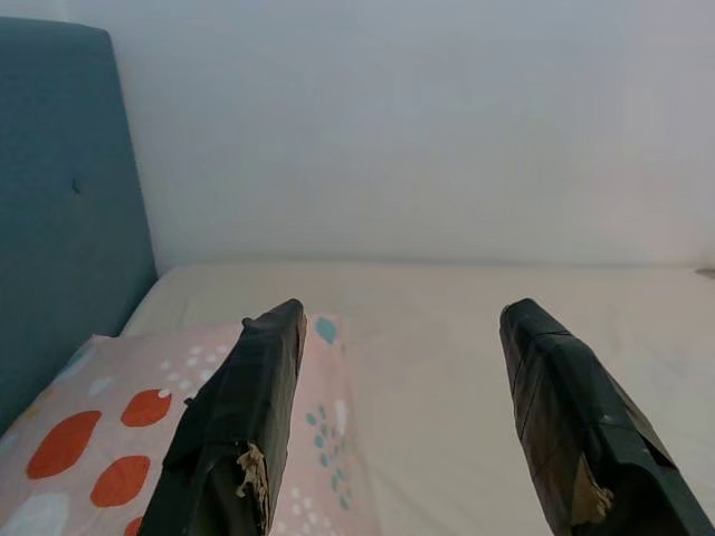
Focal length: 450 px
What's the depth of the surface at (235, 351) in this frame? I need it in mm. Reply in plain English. The distance from the camera to the surface at (235, 351) is 81 mm.
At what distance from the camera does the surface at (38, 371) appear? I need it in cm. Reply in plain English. The distance between the lens and the surface at (38, 371) is 51.6 cm.
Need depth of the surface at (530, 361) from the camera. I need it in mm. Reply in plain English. Measured from the camera, the surface at (530, 361) is 83 mm away.
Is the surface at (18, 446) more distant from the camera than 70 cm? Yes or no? no
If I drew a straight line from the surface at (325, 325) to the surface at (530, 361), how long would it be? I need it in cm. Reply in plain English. The surface at (530, 361) lies at a distance from the surface at (325, 325) of about 53.0 cm.
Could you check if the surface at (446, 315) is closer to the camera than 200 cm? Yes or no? yes
